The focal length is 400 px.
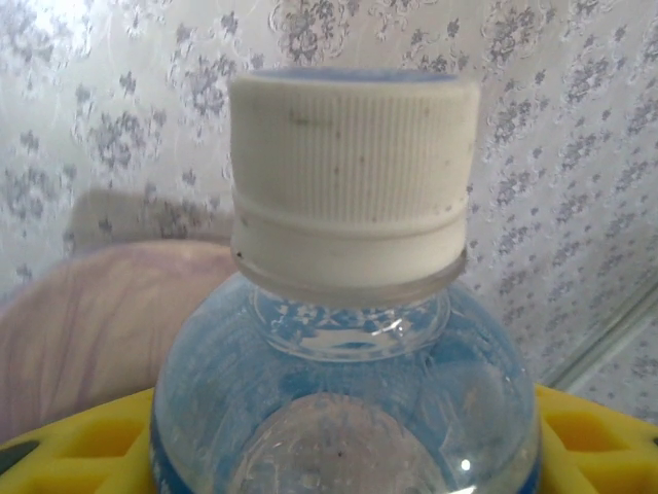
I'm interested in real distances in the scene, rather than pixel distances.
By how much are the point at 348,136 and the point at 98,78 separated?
29.8 cm

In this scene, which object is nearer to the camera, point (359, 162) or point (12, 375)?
point (359, 162)

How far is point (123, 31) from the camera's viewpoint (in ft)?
0.904

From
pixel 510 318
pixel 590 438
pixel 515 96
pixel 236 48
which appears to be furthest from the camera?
pixel 510 318

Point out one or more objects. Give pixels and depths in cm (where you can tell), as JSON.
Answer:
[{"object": "ribbed white cap", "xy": [355, 175], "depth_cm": 6.9}, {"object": "clear bottle", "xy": [344, 412]}]

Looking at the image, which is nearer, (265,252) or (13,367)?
(265,252)

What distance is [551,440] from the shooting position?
0.063 m

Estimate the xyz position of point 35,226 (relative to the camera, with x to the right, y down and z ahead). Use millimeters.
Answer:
(-253, -18, 338)

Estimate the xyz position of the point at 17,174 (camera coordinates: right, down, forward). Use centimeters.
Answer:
(-24.6, -5.7, 31.0)

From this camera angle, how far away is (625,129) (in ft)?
1.532

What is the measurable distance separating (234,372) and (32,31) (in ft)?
1.011

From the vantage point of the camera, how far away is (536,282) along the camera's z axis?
606 millimetres

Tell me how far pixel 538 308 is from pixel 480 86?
0.419 meters

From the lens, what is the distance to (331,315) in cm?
7.7

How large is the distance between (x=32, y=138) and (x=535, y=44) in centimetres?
43.3

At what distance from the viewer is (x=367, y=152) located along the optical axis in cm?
6.8

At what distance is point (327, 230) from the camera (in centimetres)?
7.2

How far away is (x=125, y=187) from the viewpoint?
13.44 inches
